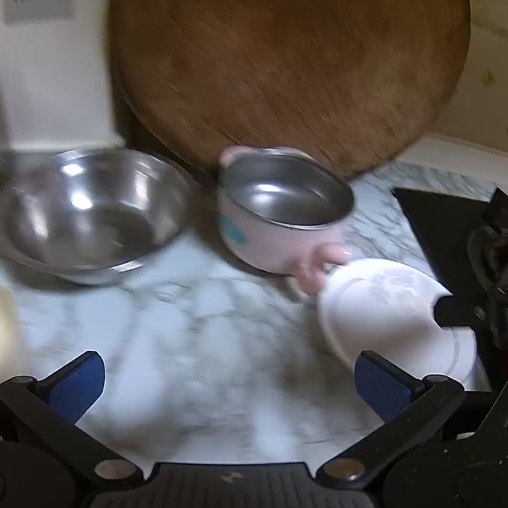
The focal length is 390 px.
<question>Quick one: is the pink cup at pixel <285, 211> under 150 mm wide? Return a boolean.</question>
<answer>true</answer>
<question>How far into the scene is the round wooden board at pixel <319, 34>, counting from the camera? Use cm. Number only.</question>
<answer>31.9</answer>
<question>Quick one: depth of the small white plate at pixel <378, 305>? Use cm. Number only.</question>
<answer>35.8</answer>
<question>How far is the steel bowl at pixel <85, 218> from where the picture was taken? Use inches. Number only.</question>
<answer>15.4</answer>
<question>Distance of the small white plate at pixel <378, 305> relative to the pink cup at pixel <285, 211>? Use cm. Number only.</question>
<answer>13.1</answer>
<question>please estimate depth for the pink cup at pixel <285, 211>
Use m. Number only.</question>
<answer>0.390</answer>
